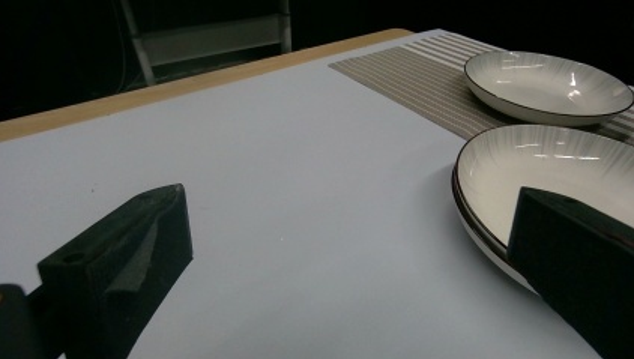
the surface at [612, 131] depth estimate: 0.361m
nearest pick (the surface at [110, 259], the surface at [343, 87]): the surface at [110, 259]
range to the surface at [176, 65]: 1.608m
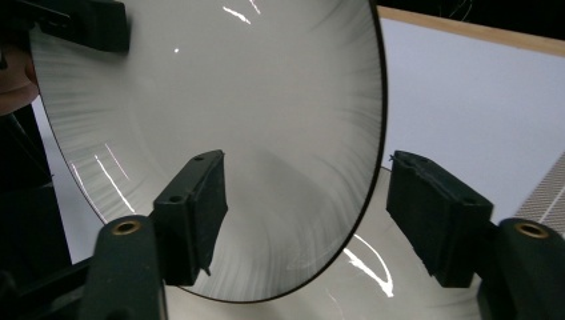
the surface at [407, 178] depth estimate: 0.090m
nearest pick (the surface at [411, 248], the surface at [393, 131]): the surface at [411, 248]
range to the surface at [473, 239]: 0.071m
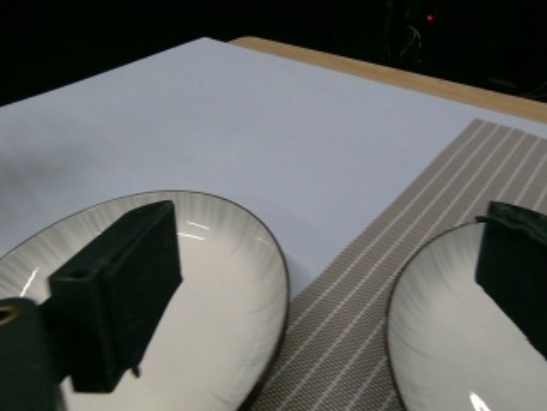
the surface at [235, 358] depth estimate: 0.189m
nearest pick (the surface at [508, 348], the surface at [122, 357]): the surface at [122, 357]
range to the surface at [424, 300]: 0.205m
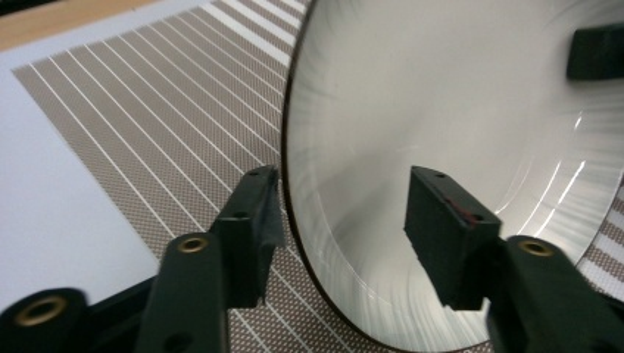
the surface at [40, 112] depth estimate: 0.206m
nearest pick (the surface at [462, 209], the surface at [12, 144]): the surface at [462, 209]
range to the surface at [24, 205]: 0.168m
